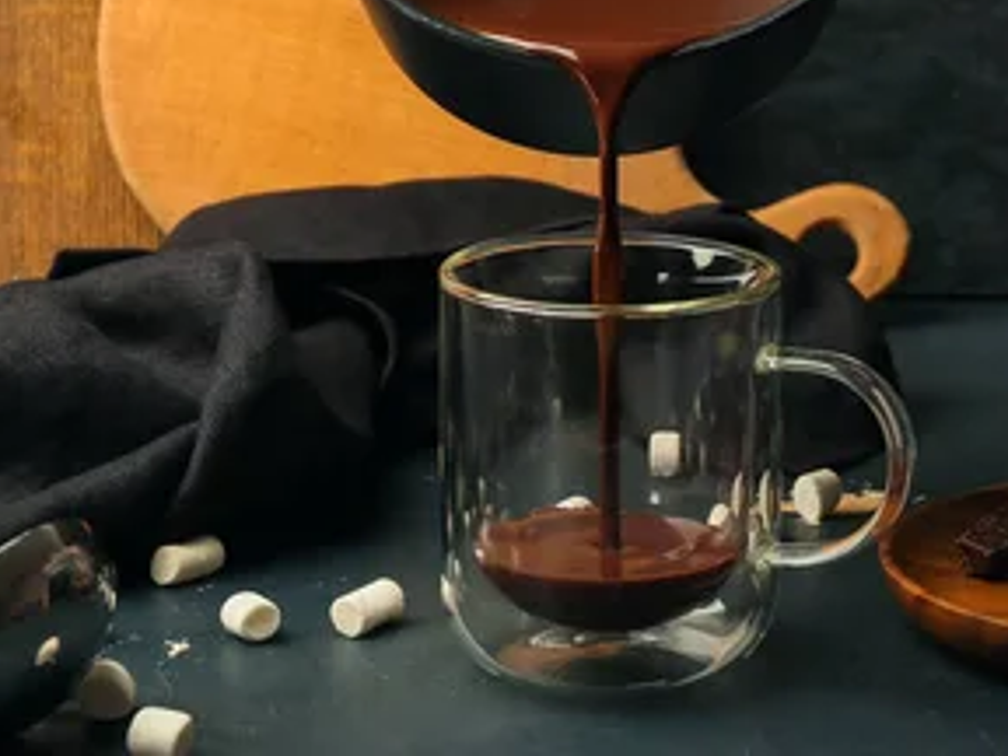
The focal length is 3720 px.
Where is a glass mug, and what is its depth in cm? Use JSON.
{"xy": [649, 463], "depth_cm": 97.1}
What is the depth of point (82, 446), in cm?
108.9
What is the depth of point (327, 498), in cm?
112.1
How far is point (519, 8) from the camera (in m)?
1.017
